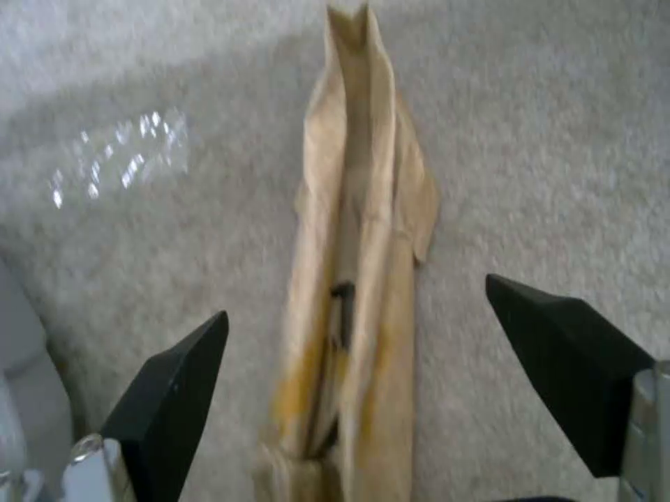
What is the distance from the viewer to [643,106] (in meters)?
0.199

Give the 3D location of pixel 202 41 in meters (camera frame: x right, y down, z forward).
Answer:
(-0.101, -0.117, 0.260)

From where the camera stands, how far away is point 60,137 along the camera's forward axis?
24.5cm

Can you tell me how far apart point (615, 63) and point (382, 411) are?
0.725 ft

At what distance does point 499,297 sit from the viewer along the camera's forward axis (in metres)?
0.125

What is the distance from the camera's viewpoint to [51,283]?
20.5 centimetres

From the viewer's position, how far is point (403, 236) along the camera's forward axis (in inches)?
6.07

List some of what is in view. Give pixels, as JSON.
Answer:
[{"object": "paper bag", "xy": [356, 279]}]

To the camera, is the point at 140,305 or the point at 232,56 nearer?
the point at 140,305

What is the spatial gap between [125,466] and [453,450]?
131mm

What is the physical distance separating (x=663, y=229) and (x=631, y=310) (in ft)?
0.134

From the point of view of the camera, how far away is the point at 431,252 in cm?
18.5

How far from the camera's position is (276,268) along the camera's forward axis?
192 mm

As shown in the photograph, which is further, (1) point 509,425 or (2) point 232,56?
(2) point 232,56

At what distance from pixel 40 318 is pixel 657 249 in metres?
0.338

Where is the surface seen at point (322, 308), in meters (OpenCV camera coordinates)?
(-0.005, 0.018, 0.130)

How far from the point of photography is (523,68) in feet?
0.714

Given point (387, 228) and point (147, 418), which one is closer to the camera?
point (147, 418)
